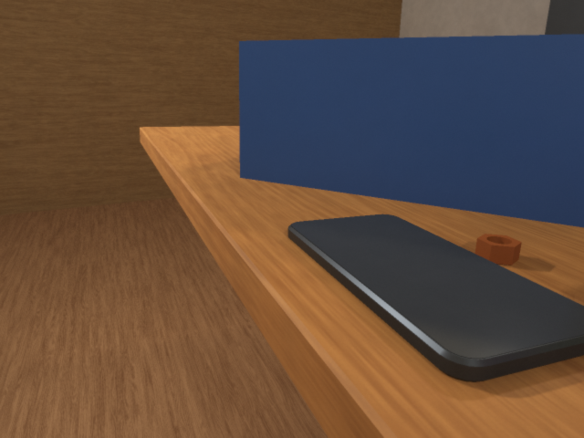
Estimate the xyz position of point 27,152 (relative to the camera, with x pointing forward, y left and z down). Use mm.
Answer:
(2940, 1659, -415)

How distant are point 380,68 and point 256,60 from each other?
11.1 cm

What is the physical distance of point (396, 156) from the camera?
360mm

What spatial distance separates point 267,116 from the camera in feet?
1.337

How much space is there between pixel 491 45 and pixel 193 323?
5.136 feet

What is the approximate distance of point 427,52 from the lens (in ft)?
1.087

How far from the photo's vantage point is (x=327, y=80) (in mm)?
373

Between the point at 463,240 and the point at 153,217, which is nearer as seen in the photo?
the point at 463,240

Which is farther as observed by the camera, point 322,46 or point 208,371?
point 208,371

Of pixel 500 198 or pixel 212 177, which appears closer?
pixel 500 198

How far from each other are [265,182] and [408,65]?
0.157m

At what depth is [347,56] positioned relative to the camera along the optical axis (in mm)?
360

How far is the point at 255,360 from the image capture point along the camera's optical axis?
1.494 meters

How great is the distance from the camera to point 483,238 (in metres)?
0.250

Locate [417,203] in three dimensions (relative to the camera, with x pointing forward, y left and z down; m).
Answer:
(0.361, -0.097, -0.012)

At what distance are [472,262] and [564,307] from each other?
4.8 cm

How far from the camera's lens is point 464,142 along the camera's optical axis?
0.333 m
